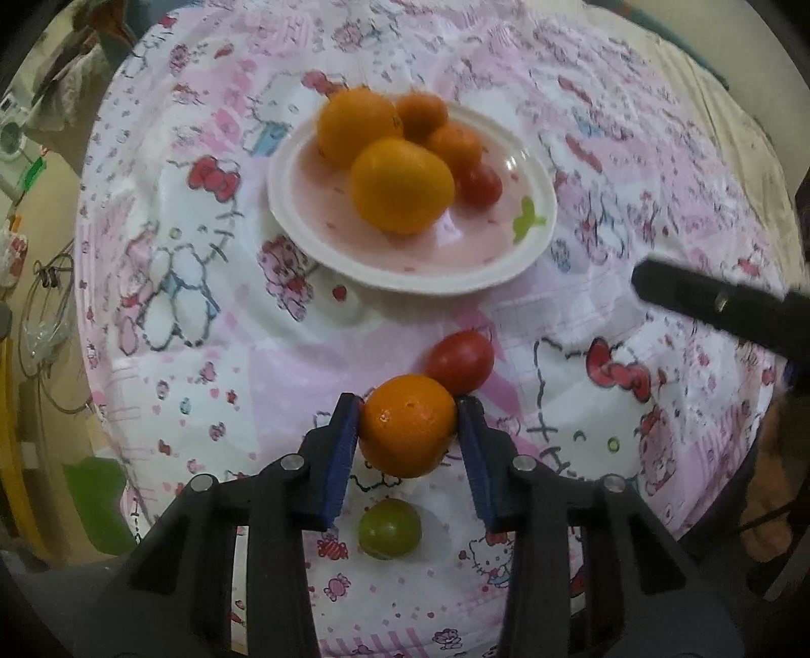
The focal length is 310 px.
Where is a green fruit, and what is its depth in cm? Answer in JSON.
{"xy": [390, 527], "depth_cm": 11.7}
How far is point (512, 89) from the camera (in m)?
0.257
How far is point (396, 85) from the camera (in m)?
0.232
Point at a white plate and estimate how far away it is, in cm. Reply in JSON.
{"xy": [419, 276], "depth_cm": 16.4}
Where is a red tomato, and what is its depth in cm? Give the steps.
Position in the image: (460, 361)
Edge pixels: (439, 342), (487, 380)
Size in the image = √((487 − 439)² + (380 − 342)²) = 61 px
True size ≈ 3.2 cm
Distance from the camera = focal length × true size ÷ size in the image = 310 × 3.2 ÷ 61 = 16.3 cm
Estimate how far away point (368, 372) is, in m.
0.163
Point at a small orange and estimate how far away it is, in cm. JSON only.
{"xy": [407, 436], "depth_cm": 10.6}
